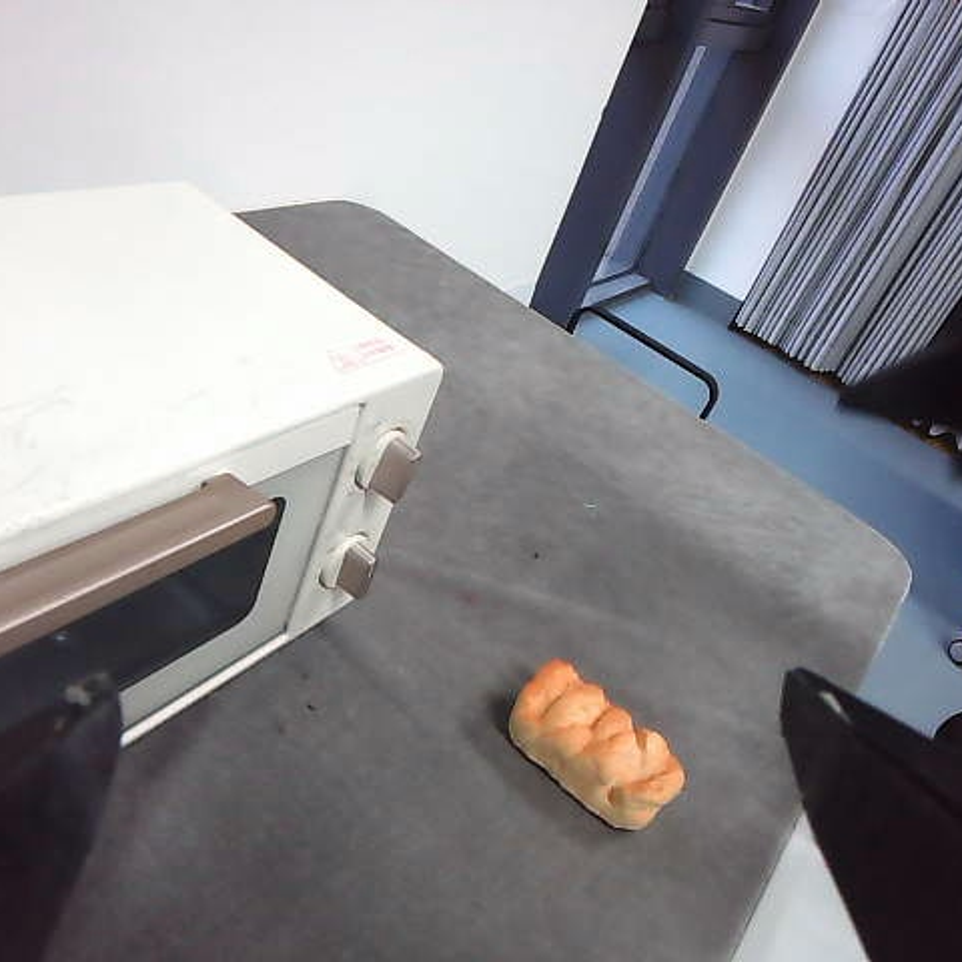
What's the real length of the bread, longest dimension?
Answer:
4.0 inches
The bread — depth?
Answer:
20.4 inches
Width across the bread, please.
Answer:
2.3 inches
